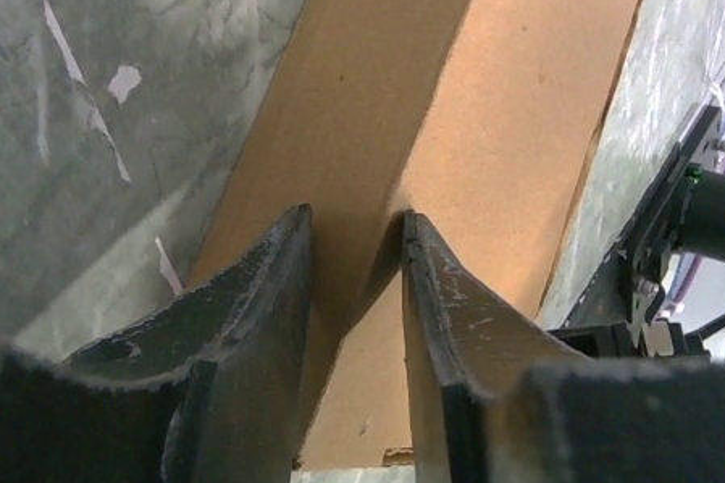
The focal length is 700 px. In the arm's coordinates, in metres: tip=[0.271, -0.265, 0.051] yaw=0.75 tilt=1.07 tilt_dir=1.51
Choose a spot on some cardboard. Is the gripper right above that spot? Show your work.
Cardboard: at (431, 112)
Going straight down, the gripper lands at: (245, 191)
Gap right in the picture ≈ 0.005 m
Gap up in the picture ≈ 0.025 m
Picture right, in the arm's axes = (cos(yaw), sin(yaw)) = (cos(0.75), sin(0.75)) = (0.732, 0.682)
Picture up, in the arm's axes = (-sin(yaw), cos(yaw)) = (-0.682, 0.732)
Move = gap right × picture right + gap up × picture up = 0.005 × (0.732, 0.682) + 0.025 × (-0.682, 0.732) = (-0.013, 0.022) m
Target = tip + move = (0.271, -0.265) + (-0.013, 0.022) = (0.258, -0.243) m
Distance to move = √((-0.013)² + 0.022²) = 0.026 m
Lined up (within 0.02 m)? 0.026 ≥ 0.02, so no
